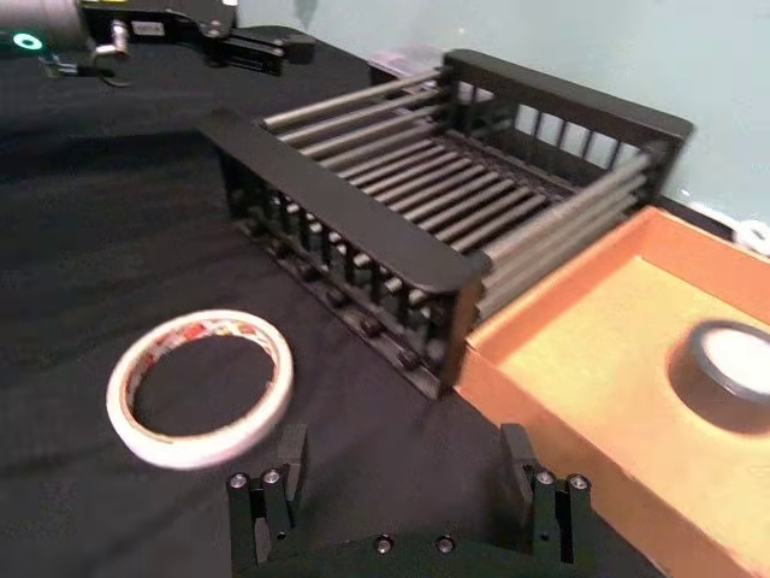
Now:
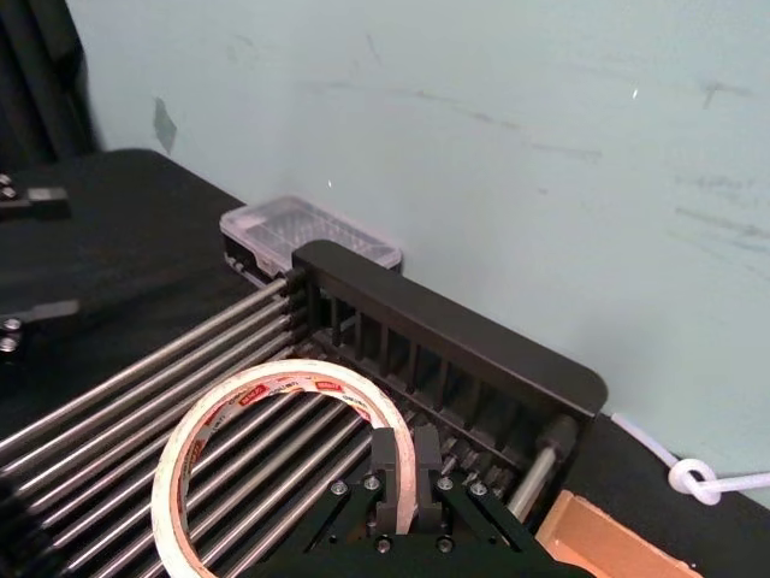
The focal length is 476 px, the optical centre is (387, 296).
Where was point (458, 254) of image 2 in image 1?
[572, 74]
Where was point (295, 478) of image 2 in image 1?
[442, 198]
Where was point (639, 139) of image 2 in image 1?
out of view
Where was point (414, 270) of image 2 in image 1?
hidden
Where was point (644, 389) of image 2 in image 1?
[721, 171]
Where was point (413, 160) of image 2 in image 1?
out of view
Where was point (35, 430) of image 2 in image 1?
[286, 121]
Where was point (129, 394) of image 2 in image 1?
[334, 123]
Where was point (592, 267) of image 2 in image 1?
[691, 61]
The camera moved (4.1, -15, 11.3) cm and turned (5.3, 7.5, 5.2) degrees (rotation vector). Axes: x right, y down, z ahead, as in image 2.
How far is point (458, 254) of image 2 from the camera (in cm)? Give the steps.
Match in image 1: (572, 74)
Lens distortion: small
Without the rotation = (572, 74) rotated by (-5.3, -7.5, -5.2) degrees = (481, 121)
Disparity in y = 121 - 254 = -133 px
Pixels from centre = 121 - 296 = -175 px
Depth = (focal length * move down - pixels from centre * move ahead) / disparity = (476 * (-15) - (-175) * 11.3) / (-133) = (-7140 - (-1977.5)) / (-133) = -5162.5 / (-133) = 38.8 cm
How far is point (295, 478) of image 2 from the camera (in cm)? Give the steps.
Match in image 1: (442, 198)
Lens distortion: small
Without the rotation = (442, 198) rotated by (-5.3, -7.5, -5.2) degrees = (372, 242)
Disparity in y = 242 - 478 = -236 px
Pixels from centre = 242 - 296 = -54 px
Depth = (focal length * move down - pixels from centre * move ahead) / disparity = (476 * (-15) - (-54) * 11.3) / (-236) = (-7140 - (-610.2)) / (-236) = -6529.8 / (-236) = 27.7 cm
